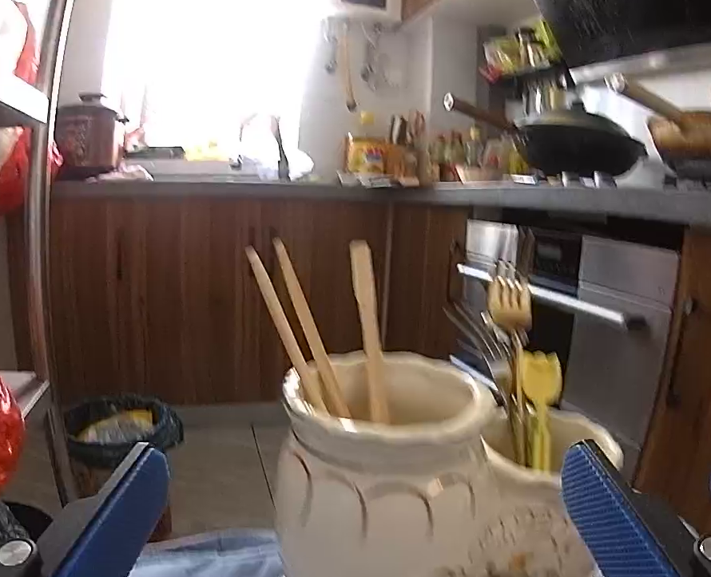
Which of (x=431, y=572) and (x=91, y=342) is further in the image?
(x=91, y=342)

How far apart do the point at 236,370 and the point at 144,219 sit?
547 millimetres

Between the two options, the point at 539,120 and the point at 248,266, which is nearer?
the point at 539,120

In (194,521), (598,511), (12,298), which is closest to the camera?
(598,511)

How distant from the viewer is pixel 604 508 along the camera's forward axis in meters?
0.08

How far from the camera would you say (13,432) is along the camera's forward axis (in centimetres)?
44.3

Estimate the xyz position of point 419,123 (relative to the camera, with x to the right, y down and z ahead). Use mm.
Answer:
(254, -669, 1903)

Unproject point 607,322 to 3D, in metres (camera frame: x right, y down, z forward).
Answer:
(0.365, 0.046, 0.647)

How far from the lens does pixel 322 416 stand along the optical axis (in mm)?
169

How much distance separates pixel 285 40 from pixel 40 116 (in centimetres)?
159.0

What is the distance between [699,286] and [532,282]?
374 millimetres

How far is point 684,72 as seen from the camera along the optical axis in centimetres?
103.0

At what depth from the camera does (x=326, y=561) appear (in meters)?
0.17

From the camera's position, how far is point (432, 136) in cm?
185.7

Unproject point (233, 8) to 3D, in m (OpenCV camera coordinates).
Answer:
(-0.535, -1.239, 1.872)

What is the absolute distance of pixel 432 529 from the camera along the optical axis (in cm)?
16.1

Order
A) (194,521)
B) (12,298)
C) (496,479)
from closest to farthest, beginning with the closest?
1. (496,479)
2. (194,521)
3. (12,298)

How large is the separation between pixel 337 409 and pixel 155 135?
2040mm

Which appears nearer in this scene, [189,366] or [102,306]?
[102,306]

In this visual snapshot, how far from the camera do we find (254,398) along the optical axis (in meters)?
1.54

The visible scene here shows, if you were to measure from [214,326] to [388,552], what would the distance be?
137.0cm

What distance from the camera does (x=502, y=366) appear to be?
10.18 inches

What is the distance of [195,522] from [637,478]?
0.95m
